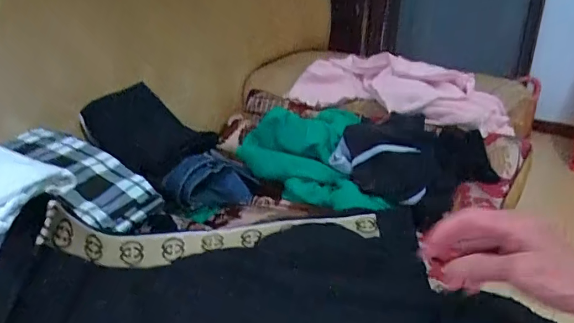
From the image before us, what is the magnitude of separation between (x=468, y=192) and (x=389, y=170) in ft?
0.40

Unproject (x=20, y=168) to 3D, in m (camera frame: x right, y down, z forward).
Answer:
(-0.277, 0.008, 0.457)

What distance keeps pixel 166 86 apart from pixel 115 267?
0.61m

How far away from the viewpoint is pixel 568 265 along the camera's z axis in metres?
0.33

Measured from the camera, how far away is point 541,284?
329 millimetres

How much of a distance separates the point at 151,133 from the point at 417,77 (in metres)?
0.54

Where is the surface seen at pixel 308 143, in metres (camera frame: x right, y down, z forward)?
(0.034, -0.029, 0.705)

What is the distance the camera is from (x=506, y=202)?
68.3cm

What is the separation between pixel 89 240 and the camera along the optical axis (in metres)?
0.49

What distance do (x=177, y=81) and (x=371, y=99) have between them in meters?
0.44

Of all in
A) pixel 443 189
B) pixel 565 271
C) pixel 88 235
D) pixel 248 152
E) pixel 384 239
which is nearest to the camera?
pixel 565 271

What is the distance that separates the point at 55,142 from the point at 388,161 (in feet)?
1.65

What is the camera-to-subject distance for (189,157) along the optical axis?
27.18 inches

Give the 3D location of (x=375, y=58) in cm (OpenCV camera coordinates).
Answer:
(19.8, -23.0, 98.4)

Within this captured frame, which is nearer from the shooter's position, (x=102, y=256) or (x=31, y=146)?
(x=102, y=256)

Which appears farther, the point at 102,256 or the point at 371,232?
the point at 371,232

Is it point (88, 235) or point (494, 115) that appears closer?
point (88, 235)

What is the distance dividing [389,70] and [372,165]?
0.35 m

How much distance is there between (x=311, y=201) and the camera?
25.63 inches

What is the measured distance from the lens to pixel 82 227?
486mm

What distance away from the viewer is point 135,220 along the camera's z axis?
57.8cm

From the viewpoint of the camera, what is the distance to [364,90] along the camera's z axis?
90.4 cm

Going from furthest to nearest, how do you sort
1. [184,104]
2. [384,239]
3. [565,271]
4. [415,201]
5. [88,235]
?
[184,104] > [415,201] > [384,239] > [88,235] > [565,271]
